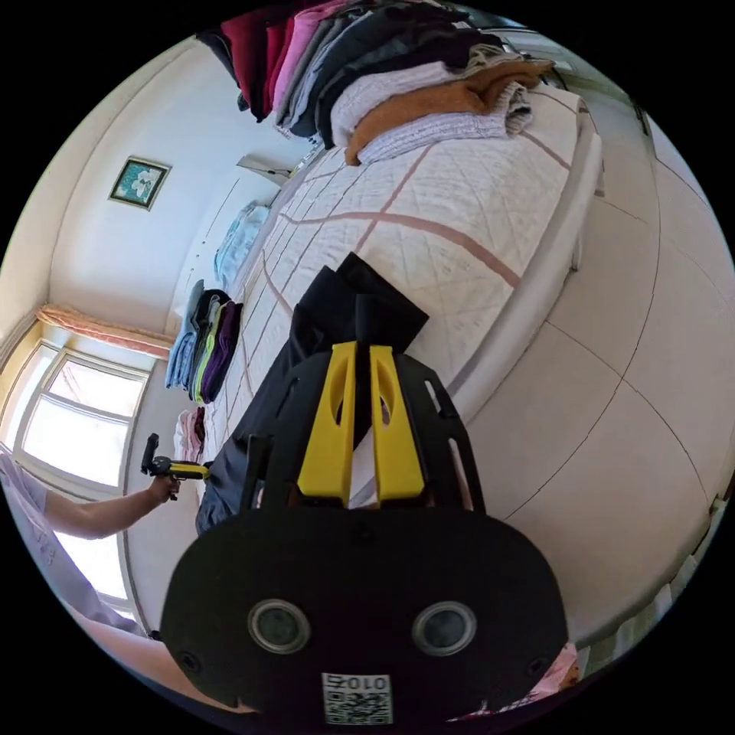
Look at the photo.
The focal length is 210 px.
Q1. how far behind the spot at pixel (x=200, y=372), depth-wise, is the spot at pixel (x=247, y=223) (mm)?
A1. roughly 756 mm

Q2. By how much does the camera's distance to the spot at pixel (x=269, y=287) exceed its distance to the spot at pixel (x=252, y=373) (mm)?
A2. roughly 97 mm

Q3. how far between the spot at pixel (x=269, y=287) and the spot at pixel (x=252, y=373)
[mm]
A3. roughly 266 mm

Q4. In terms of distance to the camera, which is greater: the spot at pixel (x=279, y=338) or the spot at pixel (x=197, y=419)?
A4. the spot at pixel (x=197, y=419)

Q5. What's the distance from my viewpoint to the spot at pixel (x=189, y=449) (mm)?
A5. roughly 883 mm

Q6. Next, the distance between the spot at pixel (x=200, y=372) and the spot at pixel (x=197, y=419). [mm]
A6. roughly 484 mm

